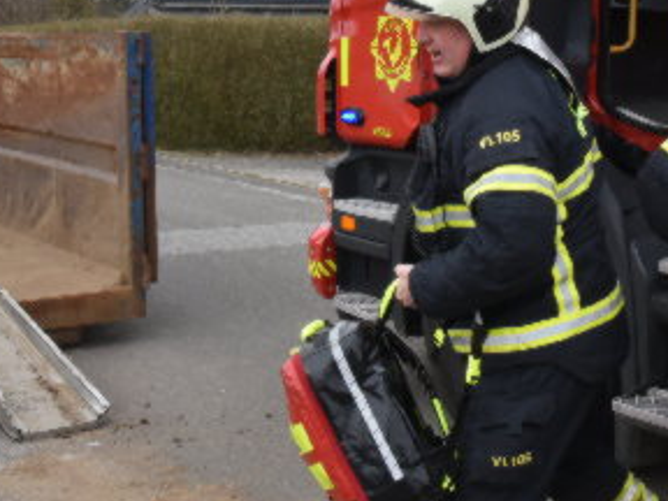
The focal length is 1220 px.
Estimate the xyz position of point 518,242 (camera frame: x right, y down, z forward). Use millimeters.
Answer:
(358, -15, 2351)

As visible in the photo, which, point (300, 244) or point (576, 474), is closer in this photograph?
point (576, 474)

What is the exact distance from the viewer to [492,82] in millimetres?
2481

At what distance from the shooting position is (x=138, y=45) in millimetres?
5671

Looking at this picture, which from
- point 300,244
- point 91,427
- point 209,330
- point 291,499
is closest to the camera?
point 291,499

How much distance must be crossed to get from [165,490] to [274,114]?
12081mm

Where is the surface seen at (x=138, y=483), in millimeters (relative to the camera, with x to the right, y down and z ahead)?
(-627, 759, 4210)

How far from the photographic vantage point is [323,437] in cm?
264

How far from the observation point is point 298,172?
1396 cm

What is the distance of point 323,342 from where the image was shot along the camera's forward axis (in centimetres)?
272

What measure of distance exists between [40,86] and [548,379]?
4.66 metres

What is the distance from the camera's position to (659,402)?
134 inches

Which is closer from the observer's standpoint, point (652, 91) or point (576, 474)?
point (576, 474)

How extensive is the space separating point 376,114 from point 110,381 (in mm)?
1701

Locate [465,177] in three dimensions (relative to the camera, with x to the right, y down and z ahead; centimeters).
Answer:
(27, -15, 247)

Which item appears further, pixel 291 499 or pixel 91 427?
pixel 91 427

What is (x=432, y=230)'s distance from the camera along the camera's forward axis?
103 inches

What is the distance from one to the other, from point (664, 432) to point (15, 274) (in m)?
3.76

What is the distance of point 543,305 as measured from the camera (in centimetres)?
249

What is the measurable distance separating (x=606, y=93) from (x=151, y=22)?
13.9 metres

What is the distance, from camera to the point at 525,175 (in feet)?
7.77

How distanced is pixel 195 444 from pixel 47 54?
2722mm

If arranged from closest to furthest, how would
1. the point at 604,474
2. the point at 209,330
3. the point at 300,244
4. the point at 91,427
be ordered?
the point at 604,474 < the point at 91,427 < the point at 209,330 < the point at 300,244
